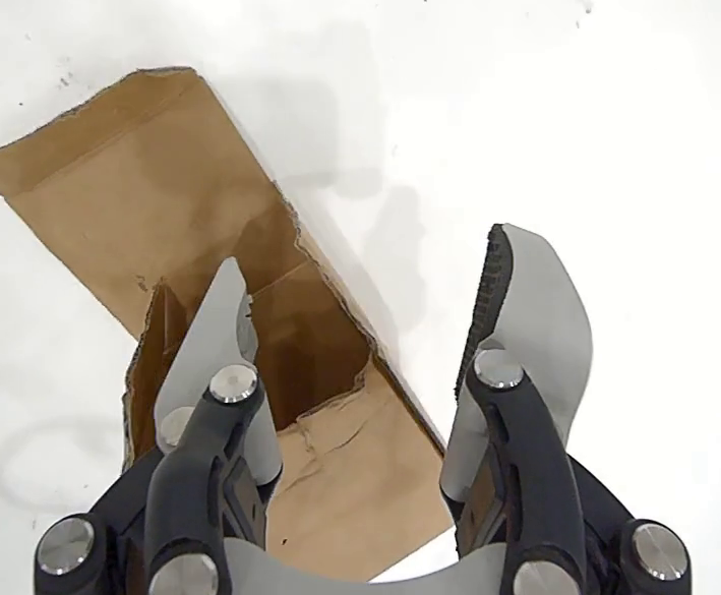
Question: Please determine how far apart the surface at (645, 440) and the carton at (171, 223) are.
Options: 19.8 centimeters | 32.1 centimeters
Answer: 32.1 centimeters

Question: Which is farther away in this picture, the surface at (438, 356) or the carton at (171, 223)?
Options: the carton at (171, 223) | the surface at (438, 356)
Answer: the surface at (438, 356)

Question: Does the surface at (645, 440) sit beyond the 10 centimeters mark from the camera?
Options: No | Yes
Answer: Yes

Question: Range to the surface at (697, 52)?
Options: 7.2 centimeters | 21.0 centimeters | 12.3 centimeters
Answer: 21.0 centimeters

Question: How far off is the surface at (25, 453) from whoever took this picture?
Options: 21.2 centimeters | 13.7 centimeters
Answer: 21.2 centimeters

